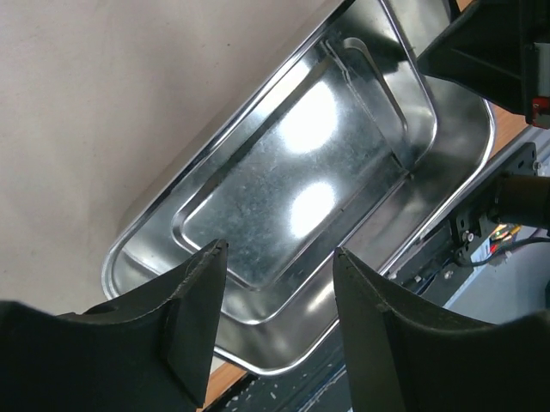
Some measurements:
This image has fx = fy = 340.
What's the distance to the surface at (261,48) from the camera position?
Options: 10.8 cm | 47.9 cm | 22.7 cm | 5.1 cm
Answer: 22.7 cm
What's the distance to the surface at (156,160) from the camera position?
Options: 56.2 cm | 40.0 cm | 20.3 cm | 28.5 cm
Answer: 20.3 cm
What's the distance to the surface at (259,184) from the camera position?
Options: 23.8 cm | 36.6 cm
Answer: 23.8 cm
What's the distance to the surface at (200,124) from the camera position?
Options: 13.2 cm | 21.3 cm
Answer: 21.3 cm
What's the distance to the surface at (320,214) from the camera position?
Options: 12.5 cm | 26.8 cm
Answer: 26.8 cm
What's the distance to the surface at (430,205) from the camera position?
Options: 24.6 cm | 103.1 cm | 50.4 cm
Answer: 24.6 cm
